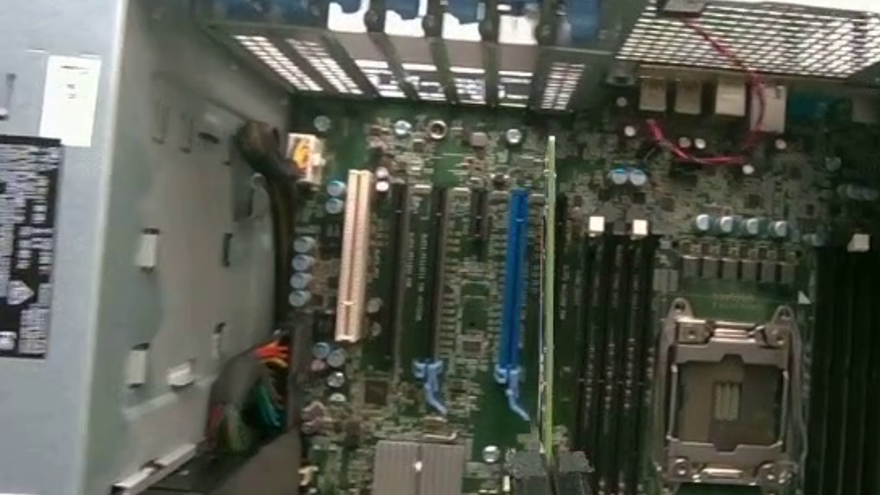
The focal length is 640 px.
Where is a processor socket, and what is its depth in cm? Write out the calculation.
Location: (723, 392)
Edge pixels: (726, 322), (726, 482)
Size in pixels = 482 - 322 = 160 px
True size ~ 8.3 cm
Distance = focal length * true size / size in pixels = 640 * 8.3 / 160 = 33.2 cm
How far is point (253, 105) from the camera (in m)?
0.285
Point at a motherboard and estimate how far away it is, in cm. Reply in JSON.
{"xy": [652, 282], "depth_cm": 33.2}
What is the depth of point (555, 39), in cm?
22.7
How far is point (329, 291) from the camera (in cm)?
33.0
